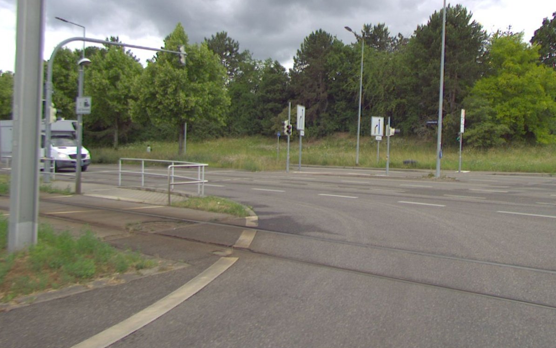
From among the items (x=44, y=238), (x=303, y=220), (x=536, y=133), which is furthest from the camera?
(x=536, y=133)

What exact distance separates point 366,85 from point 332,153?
867cm

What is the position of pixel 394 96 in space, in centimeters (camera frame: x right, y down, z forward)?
(1318, -845, 5089)

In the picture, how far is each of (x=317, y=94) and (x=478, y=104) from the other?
67.2 feet

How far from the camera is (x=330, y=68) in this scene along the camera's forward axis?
55.6 meters

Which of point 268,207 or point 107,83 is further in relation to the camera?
point 107,83

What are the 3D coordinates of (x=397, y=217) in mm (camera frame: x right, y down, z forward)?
(2790, 981, 10566)

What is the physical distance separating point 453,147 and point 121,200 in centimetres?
3891

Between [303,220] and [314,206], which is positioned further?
[314,206]

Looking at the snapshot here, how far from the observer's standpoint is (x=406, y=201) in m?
13.9

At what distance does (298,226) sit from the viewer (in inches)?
375

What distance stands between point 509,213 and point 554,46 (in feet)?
176

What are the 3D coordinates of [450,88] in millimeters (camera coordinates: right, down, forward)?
(18091, -8543, 46696)

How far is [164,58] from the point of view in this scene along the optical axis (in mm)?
34975

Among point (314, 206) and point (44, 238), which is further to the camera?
point (314, 206)

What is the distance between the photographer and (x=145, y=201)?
45.5 ft

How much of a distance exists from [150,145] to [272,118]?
17.4 metres

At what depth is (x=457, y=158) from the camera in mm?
38178

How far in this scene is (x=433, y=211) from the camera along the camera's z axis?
1149 cm

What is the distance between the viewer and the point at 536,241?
24.9ft

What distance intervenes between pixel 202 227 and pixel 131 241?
1666 mm

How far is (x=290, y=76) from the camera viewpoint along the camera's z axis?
190 feet

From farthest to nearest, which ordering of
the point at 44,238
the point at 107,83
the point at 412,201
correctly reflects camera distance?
the point at 107,83 > the point at 412,201 > the point at 44,238
